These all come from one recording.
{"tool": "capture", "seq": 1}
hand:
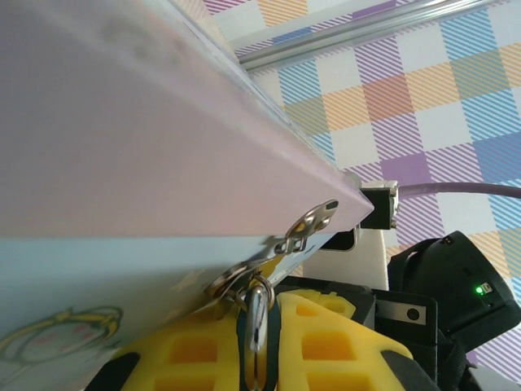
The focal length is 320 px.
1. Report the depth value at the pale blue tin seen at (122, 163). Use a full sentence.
Relative to the camera, the pale blue tin seen at (122, 163) sits at a depth of 1.4 inches.
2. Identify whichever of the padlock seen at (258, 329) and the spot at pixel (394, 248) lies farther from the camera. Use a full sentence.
Between the padlock seen at (258, 329) and the spot at pixel (394, 248), the object deeper in the scene is the spot at pixel (394, 248).
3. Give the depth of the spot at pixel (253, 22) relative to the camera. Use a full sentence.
Along the camera's viewing axis, the spot at pixel (253, 22) is 25.2 inches out.
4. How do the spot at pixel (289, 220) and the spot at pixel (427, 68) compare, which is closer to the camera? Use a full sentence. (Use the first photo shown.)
Checking the spot at pixel (289, 220) against the spot at pixel (427, 68), the one with less depth is the spot at pixel (289, 220).
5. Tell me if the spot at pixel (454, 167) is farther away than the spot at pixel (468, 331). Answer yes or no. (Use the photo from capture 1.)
Yes
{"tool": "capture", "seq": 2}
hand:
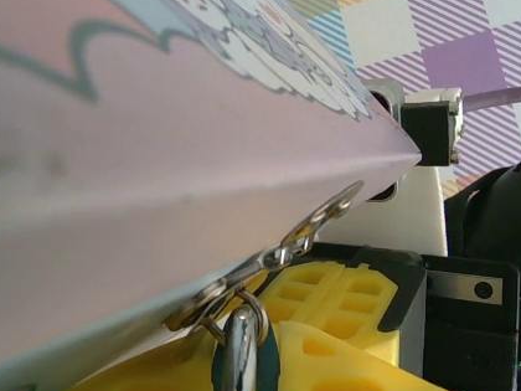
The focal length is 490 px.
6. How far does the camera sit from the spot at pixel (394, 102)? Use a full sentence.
The distance from the camera to the spot at pixel (394, 102) is 6.7 inches.
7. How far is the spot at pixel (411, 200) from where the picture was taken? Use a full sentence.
From the look of it, the spot at pixel (411, 200) is 7.3 inches from the camera.
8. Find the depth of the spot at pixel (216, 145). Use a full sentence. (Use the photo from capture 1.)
The range from the camera to the spot at pixel (216, 145) is 1.7 inches.
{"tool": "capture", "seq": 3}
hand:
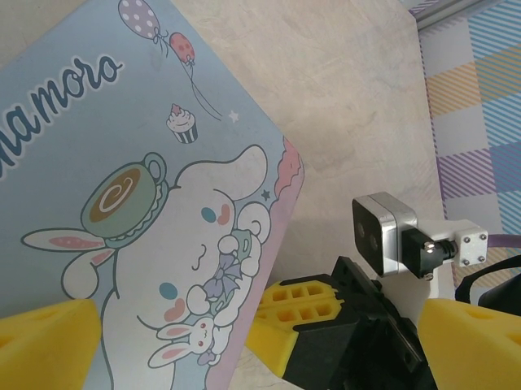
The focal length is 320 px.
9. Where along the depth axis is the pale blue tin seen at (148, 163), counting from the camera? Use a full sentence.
From where the picture was taken, the pale blue tin seen at (148, 163) is about 4.6 inches away.
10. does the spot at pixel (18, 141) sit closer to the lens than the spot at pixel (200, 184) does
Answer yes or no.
Yes
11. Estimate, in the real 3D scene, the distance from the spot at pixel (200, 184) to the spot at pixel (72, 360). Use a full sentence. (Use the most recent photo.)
The distance separating the spot at pixel (200, 184) and the spot at pixel (72, 360) is roughly 2.9 inches.
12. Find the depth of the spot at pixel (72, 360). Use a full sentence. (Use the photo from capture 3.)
From the lens, the spot at pixel (72, 360) is about 3.2 inches away.
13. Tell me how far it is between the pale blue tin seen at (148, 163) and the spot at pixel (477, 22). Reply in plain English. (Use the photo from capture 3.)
Straight-line distance, the pale blue tin seen at (148, 163) to the spot at pixel (477, 22): 30.4 inches.
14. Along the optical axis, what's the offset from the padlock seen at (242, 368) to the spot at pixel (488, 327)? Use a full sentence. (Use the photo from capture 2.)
The distance from the camera to the spot at pixel (488, 327) exceeds that to the padlock seen at (242, 368) by 4.1 inches.
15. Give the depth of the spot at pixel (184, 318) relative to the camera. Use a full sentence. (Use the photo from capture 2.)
Relative to the camera, the spot at pixel (184, 318) sits at a depth of 3.1 inches.
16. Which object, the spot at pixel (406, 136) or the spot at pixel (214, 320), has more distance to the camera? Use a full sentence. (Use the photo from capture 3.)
Of the spot at pixel (406, 136) and the spot at pixel (214, 320), the more remote from the camera is the spot at pixel (406, 136).
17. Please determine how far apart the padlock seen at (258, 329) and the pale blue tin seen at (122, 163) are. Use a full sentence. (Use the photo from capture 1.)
The distance separating the padlock seen at (258, 329) and the pale blue tin seen at (122, 163) is roughly 1.8 inches.
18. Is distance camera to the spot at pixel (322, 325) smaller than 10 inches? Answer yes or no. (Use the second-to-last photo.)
Yes
